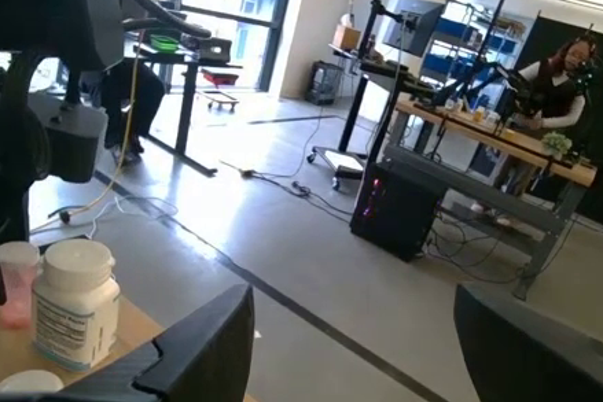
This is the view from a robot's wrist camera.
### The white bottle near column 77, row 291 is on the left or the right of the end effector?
left

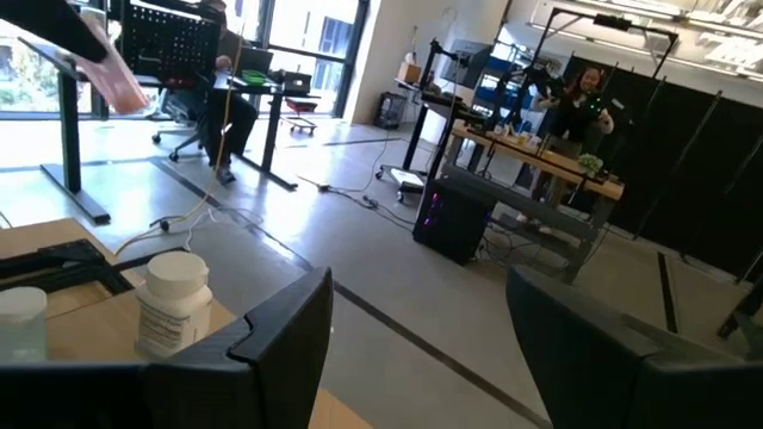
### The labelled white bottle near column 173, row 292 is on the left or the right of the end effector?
left

